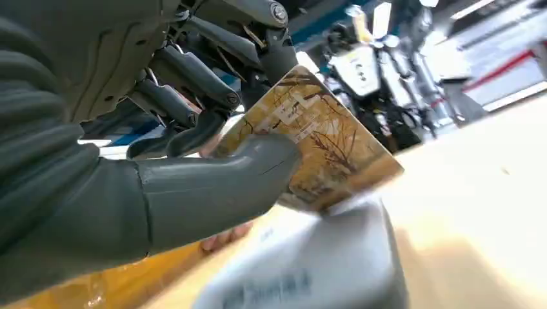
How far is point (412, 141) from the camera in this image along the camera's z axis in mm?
1522

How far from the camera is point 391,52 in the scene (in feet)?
4.894

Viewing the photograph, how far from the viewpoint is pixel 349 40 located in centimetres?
147.7

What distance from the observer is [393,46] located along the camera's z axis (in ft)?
4.890
